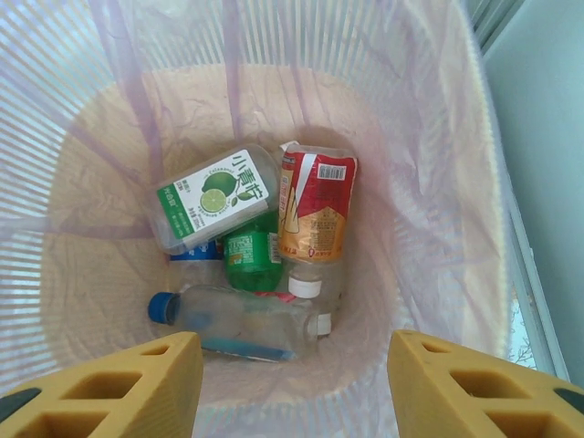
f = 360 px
- Before approaching the bin at (x=439, y=182), how far must I move horizontally and vertically to be lined up in centimetres? No need to be exact. Reply in plain English.
- For a straight-on approach to the bin at (x=439, y=182), shift the end effector 6 centimeters to the right and 2 centimeters up.
- how far is the bin at (x=439, y=182) in front of gripper along the direction its pointing
(Unit: centimetres) No need to be exact. Reply in plain English.
- The approach depth from the fingertips to the bin at (x=439, y=182) is about 8 centimeters.
